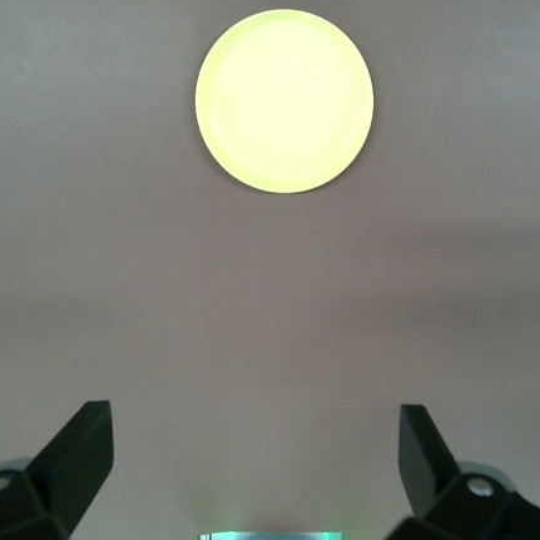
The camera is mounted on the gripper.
### Ignore everything else; how wide is the yellow plate located at (283, 92)?
~18.3 cm

